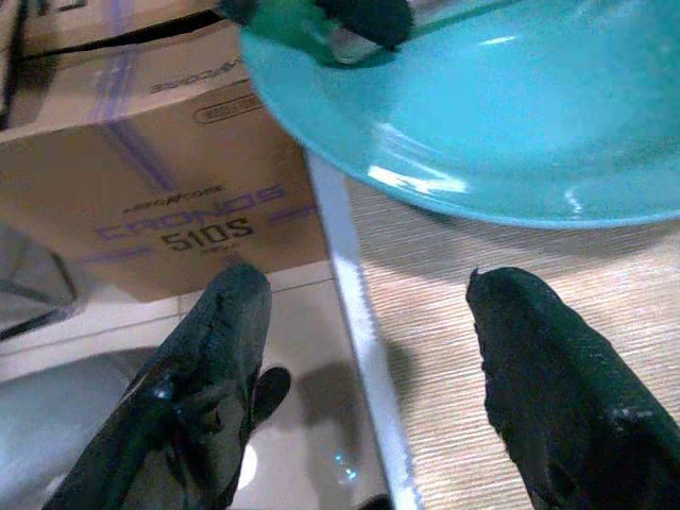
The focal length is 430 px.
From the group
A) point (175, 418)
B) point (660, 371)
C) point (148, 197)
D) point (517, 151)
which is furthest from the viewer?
point (148, 197)

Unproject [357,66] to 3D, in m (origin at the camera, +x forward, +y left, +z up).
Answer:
(0.189, -0.008, 0.081)

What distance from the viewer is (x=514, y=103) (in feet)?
0.571

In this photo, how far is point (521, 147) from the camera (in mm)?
166

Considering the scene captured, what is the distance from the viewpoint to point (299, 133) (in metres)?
0.149

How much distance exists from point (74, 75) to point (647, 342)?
625mm

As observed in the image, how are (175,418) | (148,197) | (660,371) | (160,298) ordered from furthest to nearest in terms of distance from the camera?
(160,298)
(148,197)
(660,371)
(175,418)

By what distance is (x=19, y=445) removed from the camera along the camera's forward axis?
285 millimetres

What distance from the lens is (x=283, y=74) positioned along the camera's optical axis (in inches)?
6.70

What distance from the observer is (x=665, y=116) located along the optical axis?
159 millimetres

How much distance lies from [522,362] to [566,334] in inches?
0.42

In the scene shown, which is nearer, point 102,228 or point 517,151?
point 517,151

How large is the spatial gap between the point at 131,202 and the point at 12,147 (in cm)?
14.6

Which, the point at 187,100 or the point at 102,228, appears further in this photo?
the point at 102,228

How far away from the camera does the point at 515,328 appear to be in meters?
0.081

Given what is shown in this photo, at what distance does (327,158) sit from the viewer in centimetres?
14.7

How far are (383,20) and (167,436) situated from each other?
174mm

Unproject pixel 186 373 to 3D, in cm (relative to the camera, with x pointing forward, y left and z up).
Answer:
(6.6, 2.3, -1.9)

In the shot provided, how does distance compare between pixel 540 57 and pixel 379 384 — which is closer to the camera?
pixel 379 384

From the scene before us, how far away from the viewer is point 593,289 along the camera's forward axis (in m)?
0.149

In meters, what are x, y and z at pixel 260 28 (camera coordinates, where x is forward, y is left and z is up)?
(0.177, 0.033, 0.092)

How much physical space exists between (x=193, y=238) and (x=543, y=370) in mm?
703

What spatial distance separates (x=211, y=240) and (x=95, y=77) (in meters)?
0.299
